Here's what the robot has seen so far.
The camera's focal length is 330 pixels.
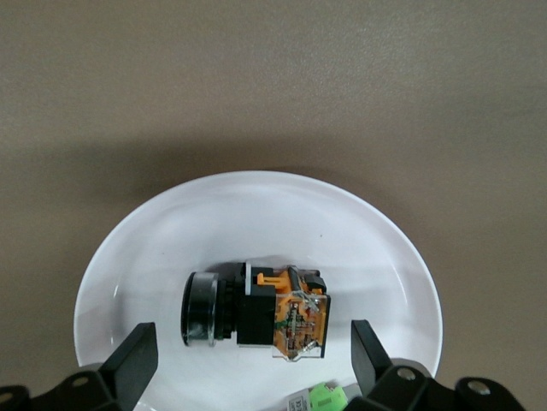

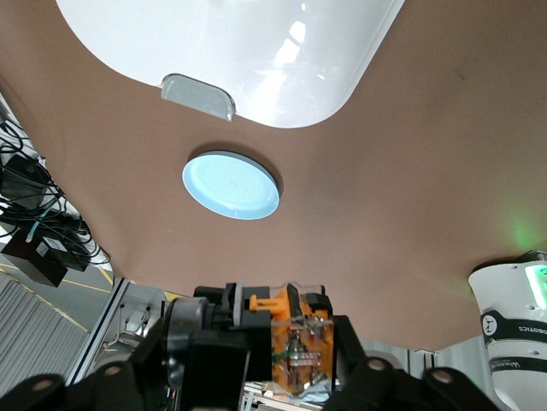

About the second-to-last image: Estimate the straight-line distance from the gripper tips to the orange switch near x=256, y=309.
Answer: 2.1 cm.
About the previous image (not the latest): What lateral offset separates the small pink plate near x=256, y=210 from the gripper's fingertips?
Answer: 0.2 cm right.
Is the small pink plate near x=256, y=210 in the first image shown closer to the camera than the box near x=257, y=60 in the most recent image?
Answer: Yes.
